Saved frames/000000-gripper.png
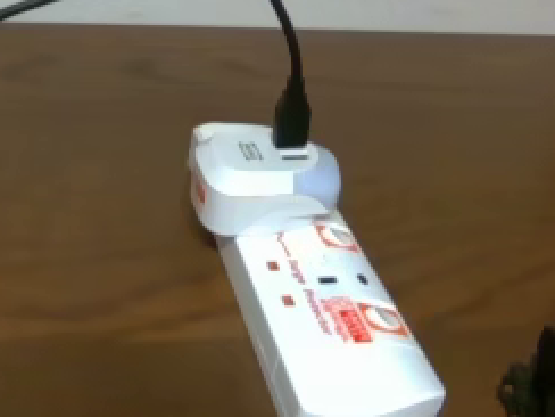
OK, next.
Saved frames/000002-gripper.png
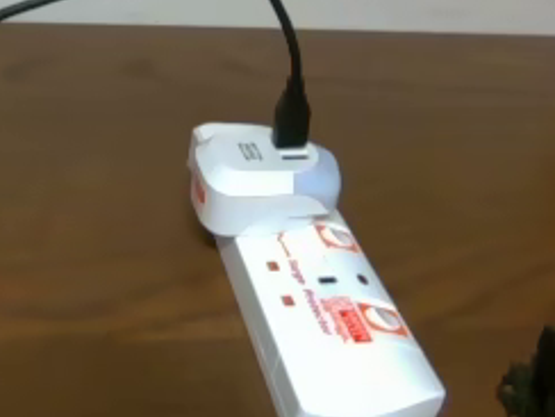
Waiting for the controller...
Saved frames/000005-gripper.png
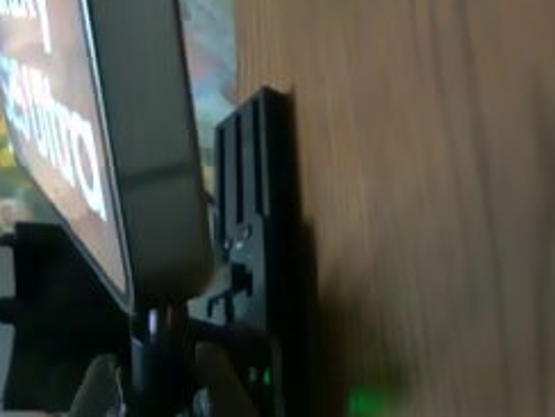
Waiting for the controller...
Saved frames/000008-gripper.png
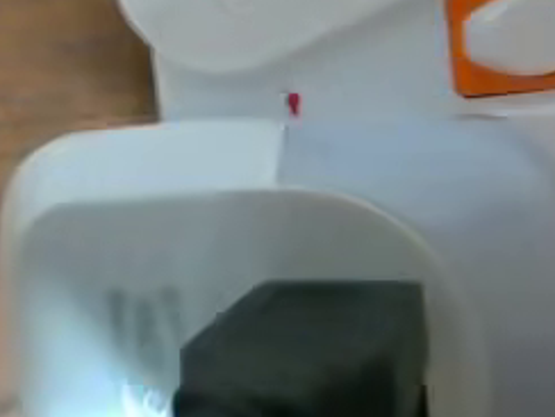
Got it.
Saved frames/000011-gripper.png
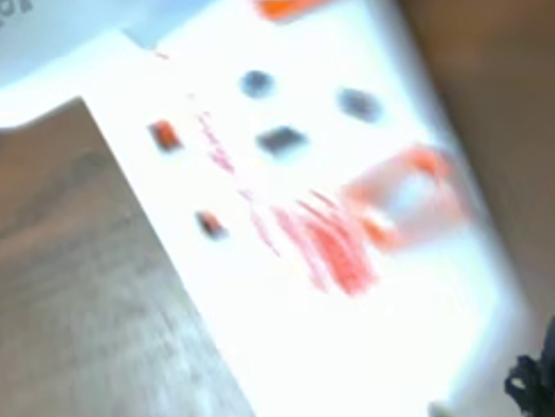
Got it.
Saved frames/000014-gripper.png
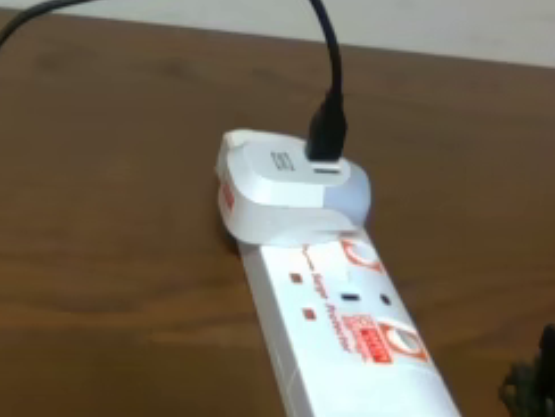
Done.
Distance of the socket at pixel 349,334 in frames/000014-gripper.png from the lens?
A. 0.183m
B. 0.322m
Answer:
B
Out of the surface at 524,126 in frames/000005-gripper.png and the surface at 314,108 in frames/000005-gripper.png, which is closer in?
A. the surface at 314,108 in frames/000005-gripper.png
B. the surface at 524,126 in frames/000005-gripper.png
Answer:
B
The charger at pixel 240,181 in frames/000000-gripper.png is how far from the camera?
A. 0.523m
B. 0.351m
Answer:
B
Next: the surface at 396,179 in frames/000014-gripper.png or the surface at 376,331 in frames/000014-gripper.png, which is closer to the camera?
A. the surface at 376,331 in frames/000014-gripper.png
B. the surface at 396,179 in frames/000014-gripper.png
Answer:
A
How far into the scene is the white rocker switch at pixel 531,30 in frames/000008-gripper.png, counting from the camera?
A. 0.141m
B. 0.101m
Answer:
B
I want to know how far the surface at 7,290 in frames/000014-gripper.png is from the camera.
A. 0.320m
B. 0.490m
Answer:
A
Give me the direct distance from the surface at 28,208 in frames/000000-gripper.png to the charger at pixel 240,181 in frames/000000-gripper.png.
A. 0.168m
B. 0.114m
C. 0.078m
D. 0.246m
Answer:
B
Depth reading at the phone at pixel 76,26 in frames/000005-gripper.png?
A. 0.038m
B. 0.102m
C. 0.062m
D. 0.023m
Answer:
C
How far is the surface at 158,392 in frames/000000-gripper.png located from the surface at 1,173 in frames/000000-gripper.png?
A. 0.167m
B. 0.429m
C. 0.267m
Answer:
A
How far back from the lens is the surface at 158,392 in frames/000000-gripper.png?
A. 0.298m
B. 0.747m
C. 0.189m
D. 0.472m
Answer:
A
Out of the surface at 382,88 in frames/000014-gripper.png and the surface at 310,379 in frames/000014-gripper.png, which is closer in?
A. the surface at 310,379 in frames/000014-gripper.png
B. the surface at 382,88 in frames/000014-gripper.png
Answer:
A
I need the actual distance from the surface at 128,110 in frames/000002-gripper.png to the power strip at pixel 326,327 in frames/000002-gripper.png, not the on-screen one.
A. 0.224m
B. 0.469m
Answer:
A
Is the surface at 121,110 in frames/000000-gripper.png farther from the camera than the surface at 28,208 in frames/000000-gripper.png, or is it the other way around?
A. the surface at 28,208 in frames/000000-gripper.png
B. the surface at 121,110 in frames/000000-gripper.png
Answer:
B
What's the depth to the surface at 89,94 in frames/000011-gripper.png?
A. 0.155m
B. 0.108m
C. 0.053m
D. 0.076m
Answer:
A
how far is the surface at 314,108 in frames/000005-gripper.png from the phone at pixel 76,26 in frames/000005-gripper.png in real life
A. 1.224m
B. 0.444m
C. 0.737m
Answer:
B
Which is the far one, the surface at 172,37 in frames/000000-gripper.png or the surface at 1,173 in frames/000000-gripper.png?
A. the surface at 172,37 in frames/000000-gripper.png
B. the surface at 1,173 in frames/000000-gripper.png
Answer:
A
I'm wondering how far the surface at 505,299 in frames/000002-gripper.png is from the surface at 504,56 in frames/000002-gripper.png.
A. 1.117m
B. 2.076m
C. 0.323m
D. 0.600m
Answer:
C
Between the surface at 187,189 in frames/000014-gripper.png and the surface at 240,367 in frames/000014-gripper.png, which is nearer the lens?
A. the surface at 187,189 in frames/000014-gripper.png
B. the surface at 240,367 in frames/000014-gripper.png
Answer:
B
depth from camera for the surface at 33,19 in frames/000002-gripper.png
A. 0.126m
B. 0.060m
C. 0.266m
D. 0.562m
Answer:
D
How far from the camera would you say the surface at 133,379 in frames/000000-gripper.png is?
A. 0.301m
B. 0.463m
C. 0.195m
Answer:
A
